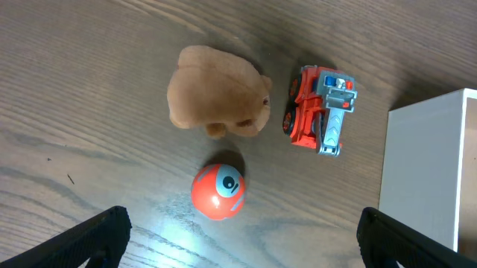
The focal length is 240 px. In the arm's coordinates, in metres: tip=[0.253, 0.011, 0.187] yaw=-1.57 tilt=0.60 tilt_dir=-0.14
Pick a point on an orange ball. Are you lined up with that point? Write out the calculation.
Orange ball: at (218, 190)
Spot straight below the gripper: (224, 188)
Gap right in the image ≈ -0.007 m
Gap up in the image ≈ -0.003 m
Image right, in the arm's axes = (cos(yaw), sin(yaw)) = (cos(-1.57), sin(-1.57)) = (0.001, -1.000)
Image up, in the arm's axes = (-sin(yaw), cos(yaw)) = (1.000, 0.001)
Move = gap right × image right + gap up × image up = -0.007 × (0.001, -1.000) + (-0.003) × (1.000, 0.001) = (-0.003, 0.007) m
New position = tip + move = (0.253, 0.011) + (-0.003, 0.007) = (0.250, 0.018) m
Distance to move = √((-0.003)² + 0.007²) = 0.008 m
Lined up (within 0.02 m)? 0.008 < 0.02, so yes
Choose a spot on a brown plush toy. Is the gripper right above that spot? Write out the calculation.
Brown plush toy: at (219, 88)
Spot straight below the gripper: (224, 188)
Gap right in the image ≈ -0.008 m
Gap up in the image ≈ 0.089 m
Image right, in the arm's axes = (cos(yaw), sin(yaw)) = (cos(-1.57), sin(-1.57)) = (0.001, -1.000)
Image up, in the arm's axes = (-sin(yaw), cos(yaw)) = (1.000, 0.001)
Move = gap right × image right + gap up × image up = -0.008 × (0.001, -1.000) + 0.089 × (1.000, 0.001) = (0.089, 0.008) m
New position = tip + move = (0.253, 0.011) + (0.089, 0.008) = (0.342, 0.019) m
Distance to move = √(0.089² + 0.008²) = 0.089 m
Lined up (within 0.02 m)? 0.089 ≥ 0.02, so no
